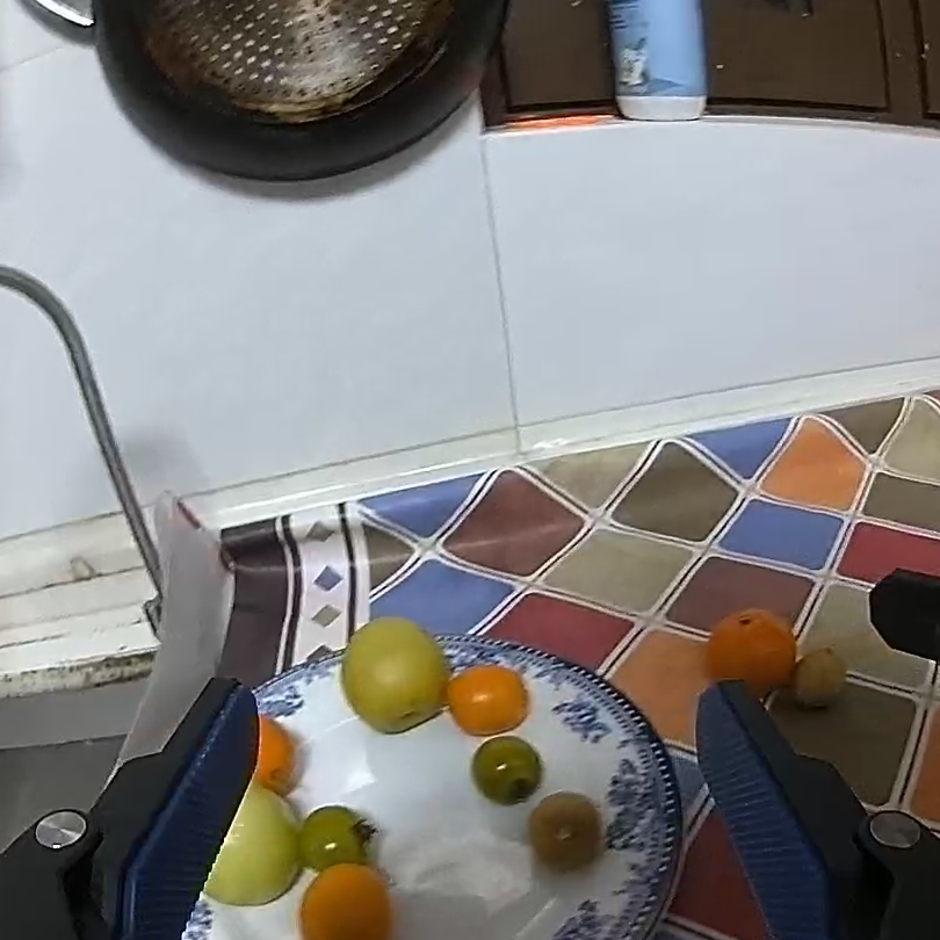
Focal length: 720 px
- Where should a robot be, right or left of the blue-and-white plate at (626, 897), to pull it away from the side edge of the picture it's nearest?
= left
- Left or right: which direction should I push the blue-and-white plate at (626, 897) to widen its gap from the photo's centre line?
= right
